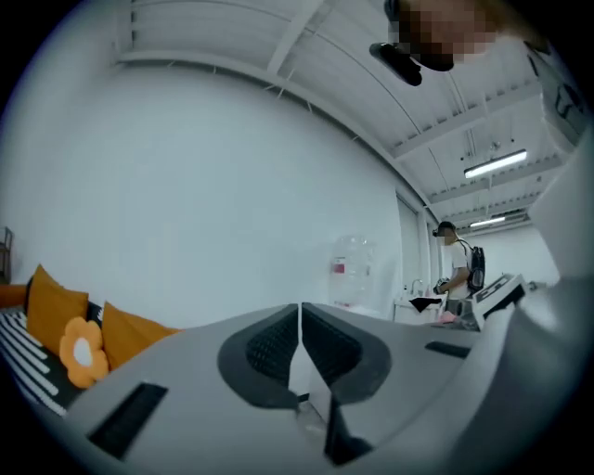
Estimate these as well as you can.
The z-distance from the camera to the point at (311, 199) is 100.8 cm.
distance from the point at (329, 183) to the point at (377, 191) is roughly 79.8 cm
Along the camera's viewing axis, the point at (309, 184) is 102.9 cm out.
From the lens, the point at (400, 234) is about 164.0 cm away.
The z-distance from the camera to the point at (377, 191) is 152.5 cm.
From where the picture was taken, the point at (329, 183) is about 113.8 cm away.
